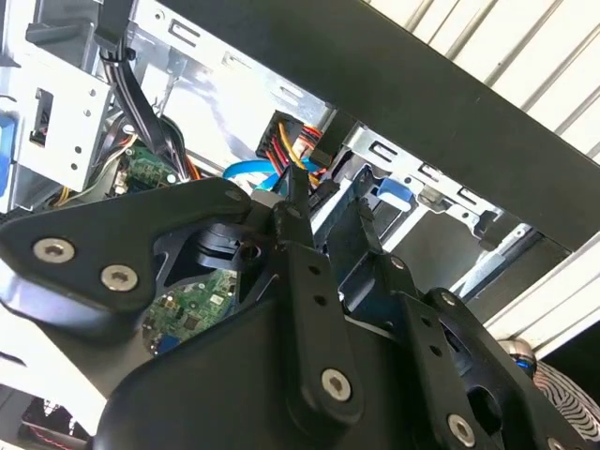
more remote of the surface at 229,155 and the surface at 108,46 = the surface at 229,155
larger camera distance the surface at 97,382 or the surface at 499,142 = the surface at 499,142
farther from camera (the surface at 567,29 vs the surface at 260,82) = the surface at 567,29
